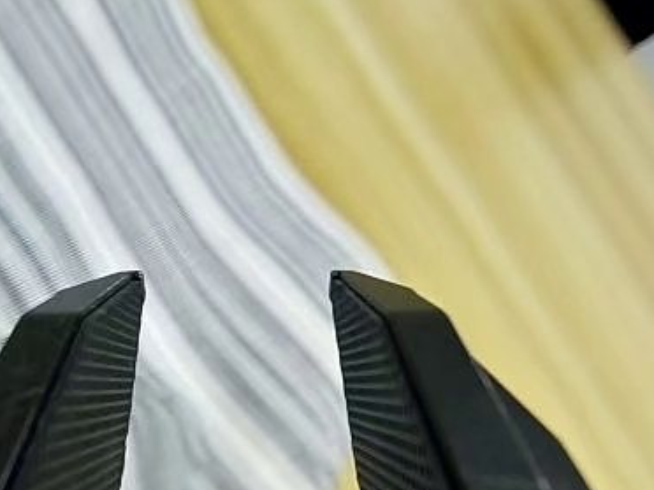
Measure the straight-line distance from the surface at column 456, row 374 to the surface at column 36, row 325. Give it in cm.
5 cm.
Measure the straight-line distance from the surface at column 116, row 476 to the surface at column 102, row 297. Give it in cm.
3 cm.
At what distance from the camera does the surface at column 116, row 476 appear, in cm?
8 cm.
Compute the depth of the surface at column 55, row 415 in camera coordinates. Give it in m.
0.06 m.
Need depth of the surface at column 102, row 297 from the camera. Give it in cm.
8 cm.
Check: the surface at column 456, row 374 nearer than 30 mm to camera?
No.
